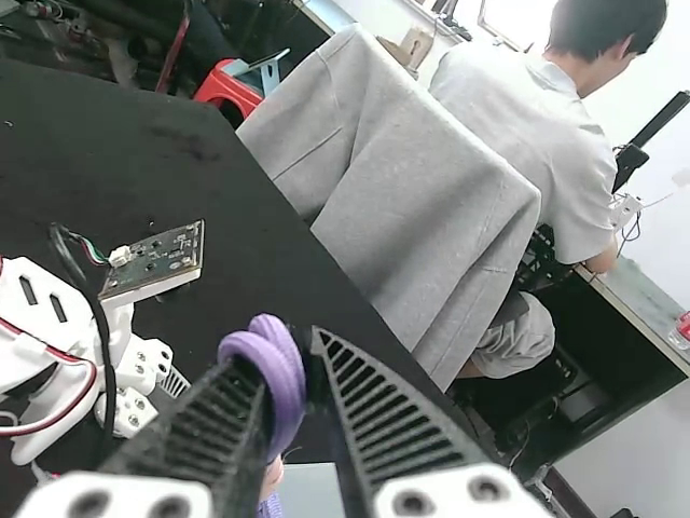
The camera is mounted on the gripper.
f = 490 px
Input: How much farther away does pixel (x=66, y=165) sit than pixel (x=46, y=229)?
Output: roughly 7.6cm
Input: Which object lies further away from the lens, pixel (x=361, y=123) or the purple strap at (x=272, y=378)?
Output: pixel (x=361, y=123)
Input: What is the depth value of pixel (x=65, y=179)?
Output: roughly 50.3cm
